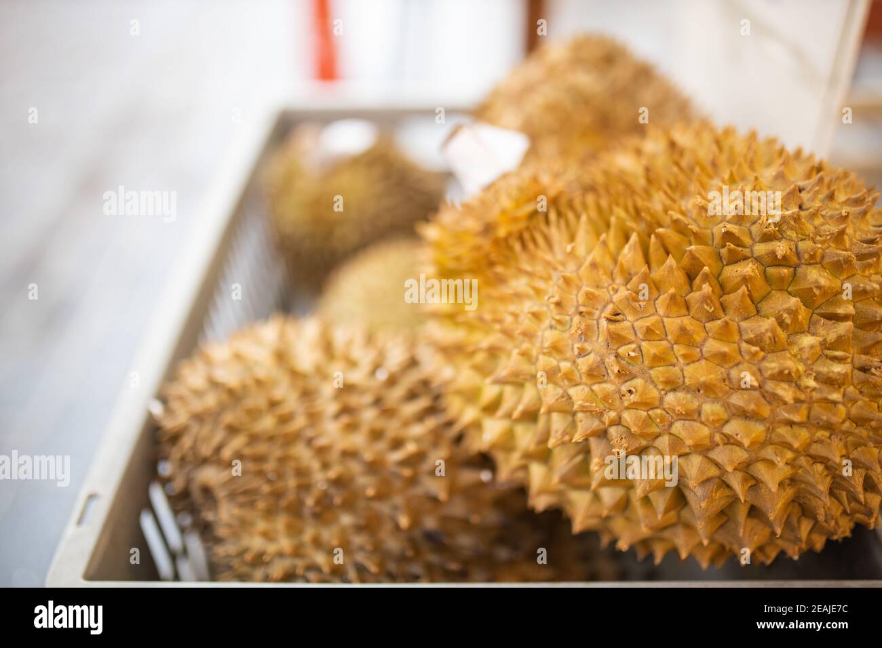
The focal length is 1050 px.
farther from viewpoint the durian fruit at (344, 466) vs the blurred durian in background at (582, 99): blurred durian in background
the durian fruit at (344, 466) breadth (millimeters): 155
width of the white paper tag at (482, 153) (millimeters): 53
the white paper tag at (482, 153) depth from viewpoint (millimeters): 650
